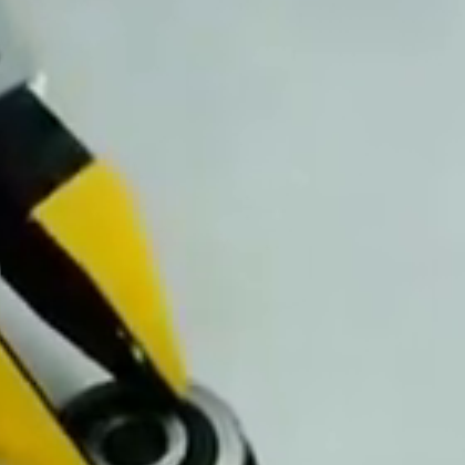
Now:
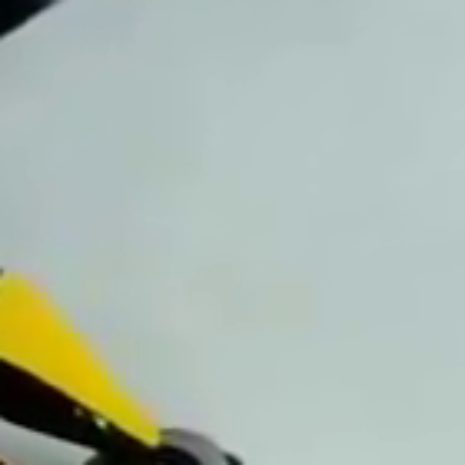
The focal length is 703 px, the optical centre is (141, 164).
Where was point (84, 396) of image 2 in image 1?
[131, 319]
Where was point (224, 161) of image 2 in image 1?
[298, 126]
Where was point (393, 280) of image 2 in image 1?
[442, 304]
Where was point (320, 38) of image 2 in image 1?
[419, 43]
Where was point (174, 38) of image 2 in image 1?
out of view
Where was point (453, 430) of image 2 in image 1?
out of view
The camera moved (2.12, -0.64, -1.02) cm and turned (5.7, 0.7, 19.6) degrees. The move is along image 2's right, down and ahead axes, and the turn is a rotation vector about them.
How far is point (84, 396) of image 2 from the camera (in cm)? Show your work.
Match in image 1: (131, 319)
Lens distortion: too large to triangulate
Depth by eye ≈ 13.8 cm
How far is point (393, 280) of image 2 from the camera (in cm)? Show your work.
Match in image 1: (442, 304)
Lens distortion: too large to triangulate
Depth by eye ≈ 18.5 cm
